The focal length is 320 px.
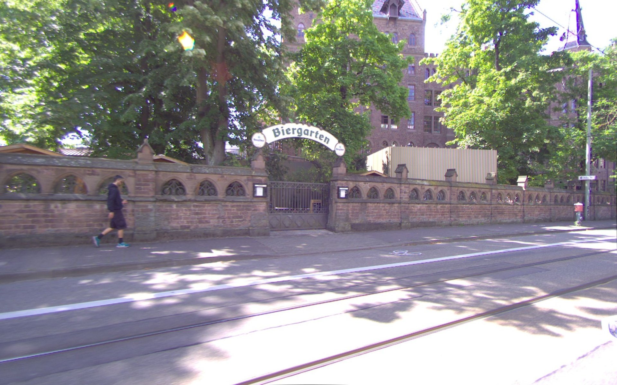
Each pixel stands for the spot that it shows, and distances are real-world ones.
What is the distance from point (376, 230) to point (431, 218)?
175 inches

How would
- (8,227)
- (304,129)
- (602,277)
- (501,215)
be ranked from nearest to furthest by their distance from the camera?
(602,277) < (8,227) < (304,129) < (501,215)

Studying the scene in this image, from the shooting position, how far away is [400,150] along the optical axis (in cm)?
2030

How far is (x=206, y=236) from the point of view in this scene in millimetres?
9995

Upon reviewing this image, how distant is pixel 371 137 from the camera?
40.2 meters

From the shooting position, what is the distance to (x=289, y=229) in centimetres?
1212

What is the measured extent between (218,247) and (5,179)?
540 centimetres

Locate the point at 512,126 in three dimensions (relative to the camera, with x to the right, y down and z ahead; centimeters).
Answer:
(1425, -462, 2234)

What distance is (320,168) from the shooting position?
13.7 meters

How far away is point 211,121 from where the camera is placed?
1318 centimetres

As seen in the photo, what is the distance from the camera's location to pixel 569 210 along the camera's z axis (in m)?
23.4

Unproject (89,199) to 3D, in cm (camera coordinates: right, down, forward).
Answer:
(-602, 12, 858)

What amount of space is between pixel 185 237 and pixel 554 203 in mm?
24441

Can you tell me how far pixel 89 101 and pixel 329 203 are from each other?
10.3 metres

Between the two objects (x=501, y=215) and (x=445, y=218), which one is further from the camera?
(x=501, y=215)

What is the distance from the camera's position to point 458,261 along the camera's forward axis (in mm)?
7475

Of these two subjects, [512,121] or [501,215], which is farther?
[512,121]

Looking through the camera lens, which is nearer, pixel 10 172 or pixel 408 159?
pixel 10 172

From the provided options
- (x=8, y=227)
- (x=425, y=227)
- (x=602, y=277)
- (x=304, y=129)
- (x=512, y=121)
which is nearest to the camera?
(x=602, y=277)

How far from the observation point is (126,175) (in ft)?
29.7

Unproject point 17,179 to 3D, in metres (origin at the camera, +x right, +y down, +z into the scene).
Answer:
(-7.42, -0.37, 7.99)

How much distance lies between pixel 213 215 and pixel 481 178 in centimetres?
1802

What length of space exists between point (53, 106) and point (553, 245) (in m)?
17.6
